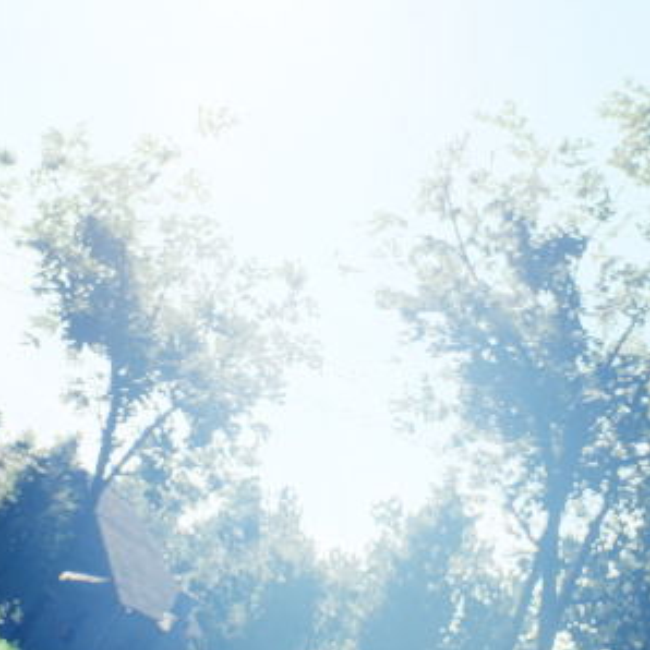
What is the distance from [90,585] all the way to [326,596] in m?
17.0

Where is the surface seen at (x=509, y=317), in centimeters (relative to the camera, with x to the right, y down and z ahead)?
(571, -17, 2148)

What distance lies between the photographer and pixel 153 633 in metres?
32.9

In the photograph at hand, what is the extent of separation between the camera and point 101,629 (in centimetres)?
2936

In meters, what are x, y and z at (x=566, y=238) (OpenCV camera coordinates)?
(6.49, -2.26, 18.75)

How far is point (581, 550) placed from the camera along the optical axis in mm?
22348

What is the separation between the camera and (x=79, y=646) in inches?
1147

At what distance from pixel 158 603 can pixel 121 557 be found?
356 centimetres

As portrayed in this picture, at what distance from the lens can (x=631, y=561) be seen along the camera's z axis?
236 feet

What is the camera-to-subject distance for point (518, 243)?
2006cm

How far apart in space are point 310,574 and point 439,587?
137ft

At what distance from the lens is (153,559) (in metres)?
36.3

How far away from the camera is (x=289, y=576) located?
1641 cm

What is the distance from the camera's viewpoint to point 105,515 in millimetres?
32713

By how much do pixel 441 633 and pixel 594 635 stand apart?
125ft

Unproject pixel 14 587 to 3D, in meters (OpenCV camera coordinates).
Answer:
(-7.88, 6.73, 17.56)
